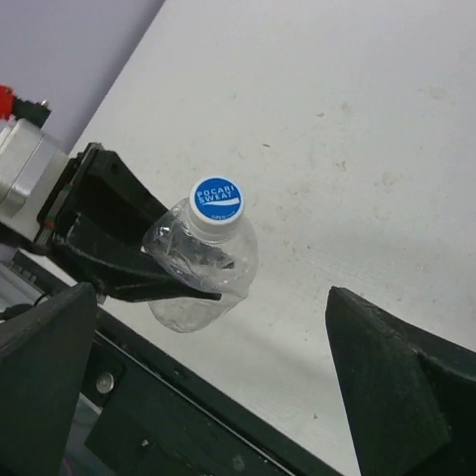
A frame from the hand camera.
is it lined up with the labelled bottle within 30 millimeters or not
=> no
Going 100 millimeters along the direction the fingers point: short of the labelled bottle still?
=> no
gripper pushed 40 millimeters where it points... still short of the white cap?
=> yes
